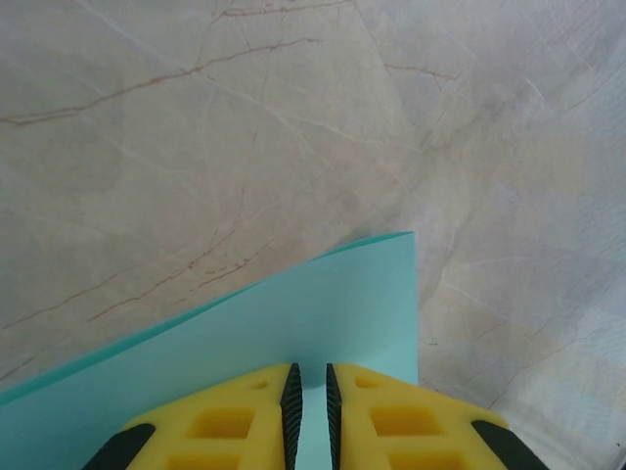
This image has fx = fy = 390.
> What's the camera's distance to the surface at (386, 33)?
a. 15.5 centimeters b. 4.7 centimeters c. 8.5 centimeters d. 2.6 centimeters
c
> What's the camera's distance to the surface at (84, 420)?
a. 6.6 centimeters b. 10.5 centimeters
a
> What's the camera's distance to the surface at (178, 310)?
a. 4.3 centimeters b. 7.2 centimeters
b
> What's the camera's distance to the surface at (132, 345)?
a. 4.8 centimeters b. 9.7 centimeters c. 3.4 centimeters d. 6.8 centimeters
d
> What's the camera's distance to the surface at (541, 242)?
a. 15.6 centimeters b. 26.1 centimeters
a
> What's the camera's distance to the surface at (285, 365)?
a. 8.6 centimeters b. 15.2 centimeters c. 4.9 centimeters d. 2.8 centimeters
a
